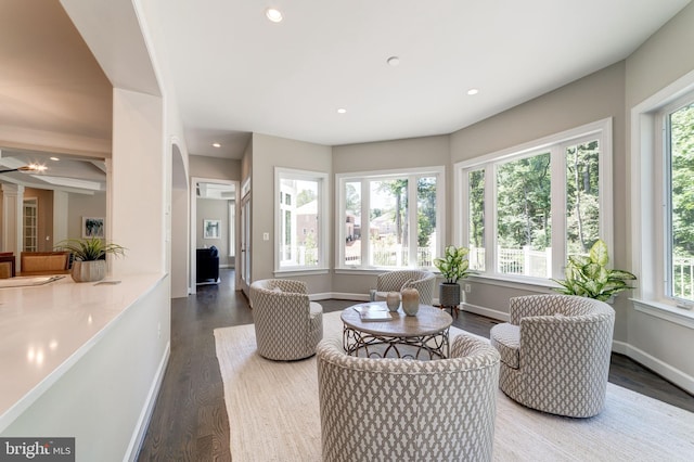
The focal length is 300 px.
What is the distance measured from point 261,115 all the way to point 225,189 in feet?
18.1

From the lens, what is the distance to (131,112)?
2.50 metres

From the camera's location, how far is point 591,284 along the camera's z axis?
9.71 feet

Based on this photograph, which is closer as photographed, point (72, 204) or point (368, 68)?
point (368, 68)

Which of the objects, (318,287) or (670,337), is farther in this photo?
(318,287)

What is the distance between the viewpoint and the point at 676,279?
266 cm

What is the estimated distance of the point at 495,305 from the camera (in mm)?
4363

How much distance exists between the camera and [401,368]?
44.5 inches

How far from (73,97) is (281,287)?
3.21 metres

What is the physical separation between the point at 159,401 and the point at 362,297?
3.68 metres

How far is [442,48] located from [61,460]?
3.47 m

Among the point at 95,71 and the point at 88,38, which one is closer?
the point at 88,38

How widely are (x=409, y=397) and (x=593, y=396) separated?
1714 mm

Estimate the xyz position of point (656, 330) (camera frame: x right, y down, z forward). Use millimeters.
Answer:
(2773, 889, 2680)

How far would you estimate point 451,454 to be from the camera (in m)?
1.15

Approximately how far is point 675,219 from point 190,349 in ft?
16.0

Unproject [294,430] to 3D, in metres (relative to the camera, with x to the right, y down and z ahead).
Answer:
(-0.34, 1.28, 1.93)

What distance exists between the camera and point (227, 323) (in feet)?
13.7

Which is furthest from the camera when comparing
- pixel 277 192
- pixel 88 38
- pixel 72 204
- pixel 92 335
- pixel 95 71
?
pixel 72 204

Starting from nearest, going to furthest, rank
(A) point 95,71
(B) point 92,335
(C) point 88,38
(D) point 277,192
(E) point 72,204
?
(B) point 92,335, (C) point 88,38, (A) point 95,71, (D) point 277,192, (E) point 72,204

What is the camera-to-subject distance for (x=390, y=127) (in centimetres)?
482

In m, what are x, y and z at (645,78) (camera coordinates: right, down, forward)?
(2.76, -1.41, 2.77)

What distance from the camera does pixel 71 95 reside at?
11.1 feet
